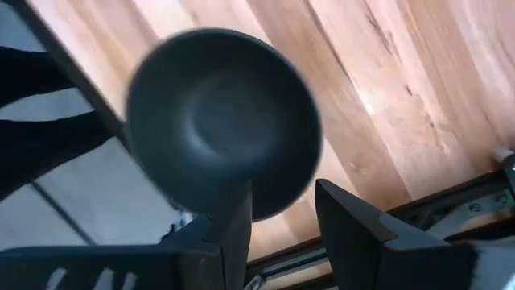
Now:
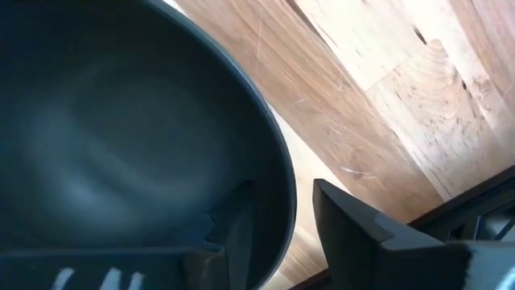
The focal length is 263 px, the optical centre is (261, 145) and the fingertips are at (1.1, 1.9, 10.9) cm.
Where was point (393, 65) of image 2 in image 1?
[390, 104]
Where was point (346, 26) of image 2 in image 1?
[365, 76]
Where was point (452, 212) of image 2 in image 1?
[413, 207]
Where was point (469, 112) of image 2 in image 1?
[434, 142]
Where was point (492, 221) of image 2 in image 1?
[436, 215]
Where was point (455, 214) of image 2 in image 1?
[414, 209]
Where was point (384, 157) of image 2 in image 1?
[376, 161]
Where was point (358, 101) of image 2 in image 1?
[365, 121]
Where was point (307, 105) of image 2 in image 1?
[333, 117]
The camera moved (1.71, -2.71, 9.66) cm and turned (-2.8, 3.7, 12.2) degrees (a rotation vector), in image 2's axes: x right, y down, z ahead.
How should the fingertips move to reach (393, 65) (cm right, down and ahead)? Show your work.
Same point in image 1: (390, 104)
Lens distortion: small
With the camera's turn undone = (390, 104) rotated by (2.8, -3.7, -12.2) degrees = (358, 68)
Parallax in x = 358 - 393 = -35 px
Pixels from centre = 358 - 261 = 97 px
Depth = (focal length * move right - pixels from centre * move ahead) / parallax = (263 * 1.71 - 97 * 9.66) / (-35) = (449.73 - 937.02) / (-35) = -487.29 / (-35) = 13.9 cm
Right of the camera = (x - centre x) * depth / focal length = (393 - 261) * 13.9 / 263 = 7.0 cm
Down from the camera = (y - centre y) * depth / focal length = (65 - 145) * 13.9 / 263 = -4.2 cm
Offset = (right, down, depth) - fingertips = (7.0, -4.2, 13.9) - (1.1, 1.9, 10.9) = (5.9, -6.1, 3.0) cm
Between the fingers? no
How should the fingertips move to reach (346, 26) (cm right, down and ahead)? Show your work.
Same point in image 1: (365, 76)
Lens distortion: small
With the camera's turn undone = (365, 76) rotated by (2.8, -3.7, -12.2) degrees = (329, 45)
Parallax in y = 45 - 26 = 19 px
Pixels from centre = 45 - 145 = -100 px
Depth = (focal length * move down - pixels from centre * move ahead) / parallax = (263 * (-2.71) - (-100) * 9.66) / 19 = (-712.73 - (-966)) / 19 = 253.27 / 19 = 13.3 cm
Right of the camera = (x - centre x) * depth / focal length = (346 - 261) * 13.3 / 263 = 4.3 cm
Down from the camera = (y - centre y) * depth / focal length = (26 - 145) * 13.3 / 263 = -6.0 cm
Offset = (right, down, depth) - fingertips = (4.3, -6.0, 13.3) - (1.1, 1.9, 10.9) = (3.2, -7.9, 2.4) cm
Between the fingers? no
